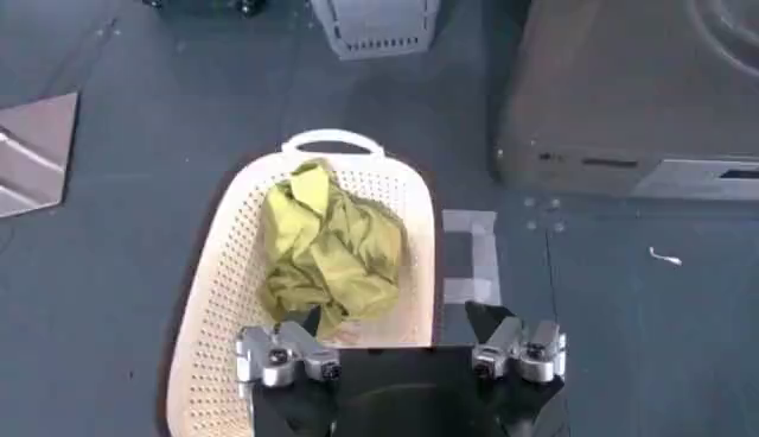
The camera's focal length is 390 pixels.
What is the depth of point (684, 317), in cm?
57.6
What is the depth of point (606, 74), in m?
0.447
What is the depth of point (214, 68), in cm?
86.4
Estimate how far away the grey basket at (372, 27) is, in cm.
78.7
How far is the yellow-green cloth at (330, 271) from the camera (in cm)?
57.4
